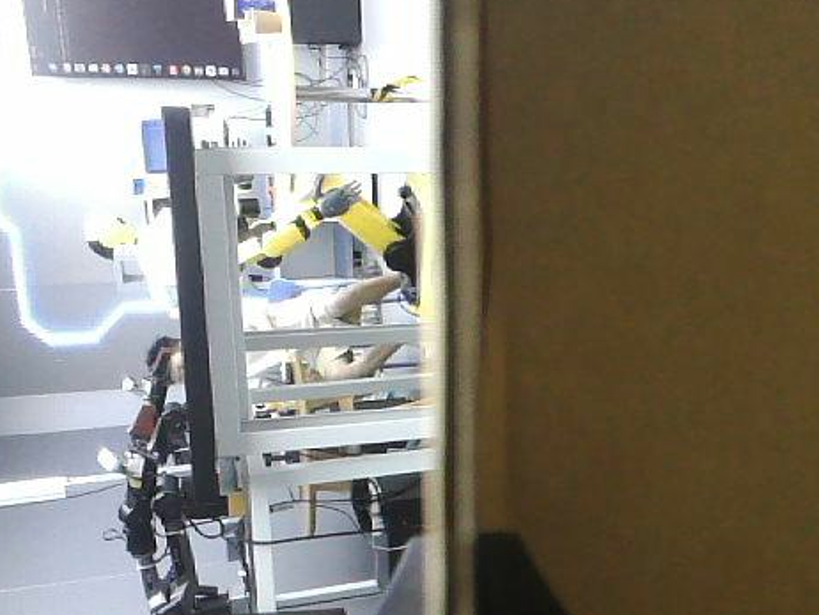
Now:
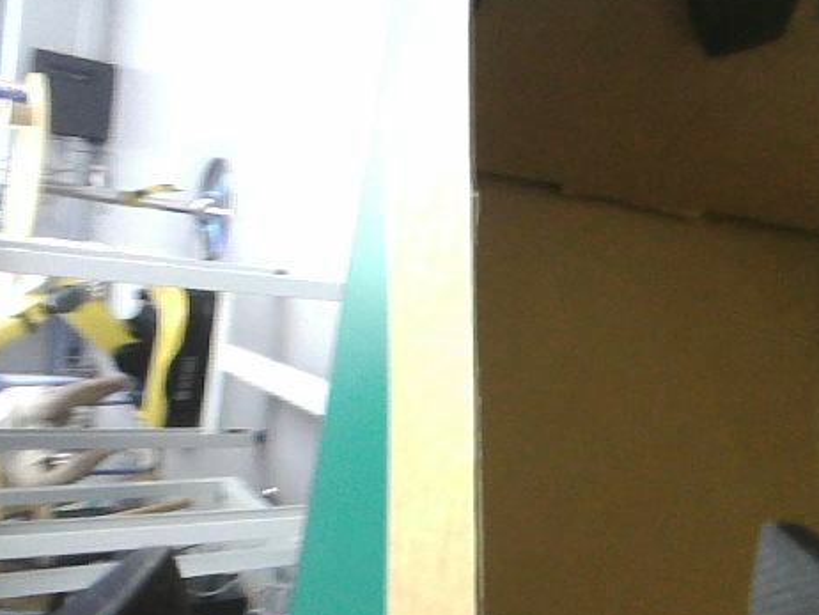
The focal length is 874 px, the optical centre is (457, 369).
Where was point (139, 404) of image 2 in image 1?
[413, 300]
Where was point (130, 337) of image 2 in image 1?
[395, 235]
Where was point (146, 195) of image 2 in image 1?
[393, 90]
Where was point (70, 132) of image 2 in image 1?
[324, 39]
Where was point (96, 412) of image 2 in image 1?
[382, 309]
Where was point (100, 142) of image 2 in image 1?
[354, 47]
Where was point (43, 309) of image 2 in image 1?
[315, 214]
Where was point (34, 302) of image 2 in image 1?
[307, 207]
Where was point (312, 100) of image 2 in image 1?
out of view
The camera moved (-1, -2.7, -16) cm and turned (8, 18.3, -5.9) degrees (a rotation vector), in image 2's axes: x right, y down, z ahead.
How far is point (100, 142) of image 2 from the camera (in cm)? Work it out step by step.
Match in image 1: (354, 47)
Lens distortion: small
Without the rotation = (354, 47) rotated by (-8, -18.3, 5.9) degrees = (91, 135)
Parallax in x = 91 − 100 = -9 px, too small to triangulate
Depth by eye ≈ 524.1 cm
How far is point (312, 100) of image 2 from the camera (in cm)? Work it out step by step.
Match in image 1: out of view, so can't triangulate
Depth by eye ≈ 292.6 cm
